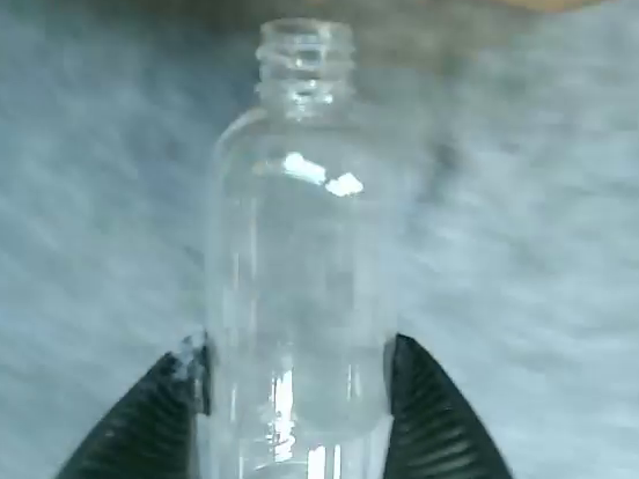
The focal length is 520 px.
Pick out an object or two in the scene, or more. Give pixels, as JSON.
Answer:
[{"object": "clear bottle", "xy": [299, 242]}]

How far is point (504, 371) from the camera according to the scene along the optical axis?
0.543 feet

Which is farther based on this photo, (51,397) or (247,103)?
(51,397)

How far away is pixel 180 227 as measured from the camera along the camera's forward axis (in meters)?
0.16

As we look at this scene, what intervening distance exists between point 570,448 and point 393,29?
14.4cm

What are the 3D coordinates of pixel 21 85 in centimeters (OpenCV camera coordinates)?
(-8.3, -4.3, 14.7)

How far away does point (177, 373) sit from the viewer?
0.10 meters

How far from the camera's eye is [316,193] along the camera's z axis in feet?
0.38

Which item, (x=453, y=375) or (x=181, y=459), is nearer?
(x=181, y=459)

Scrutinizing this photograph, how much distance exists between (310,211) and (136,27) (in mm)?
75

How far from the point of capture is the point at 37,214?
0.16m

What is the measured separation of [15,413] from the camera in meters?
0.17

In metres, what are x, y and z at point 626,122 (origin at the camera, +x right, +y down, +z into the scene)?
(0.084, -0.032, 0.145)

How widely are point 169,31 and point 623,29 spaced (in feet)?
0.39

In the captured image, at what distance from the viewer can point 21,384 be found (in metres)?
0.17

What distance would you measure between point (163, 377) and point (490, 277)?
10.0 cm

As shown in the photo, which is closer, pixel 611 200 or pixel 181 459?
pixel 181 459

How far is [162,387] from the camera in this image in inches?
3.94
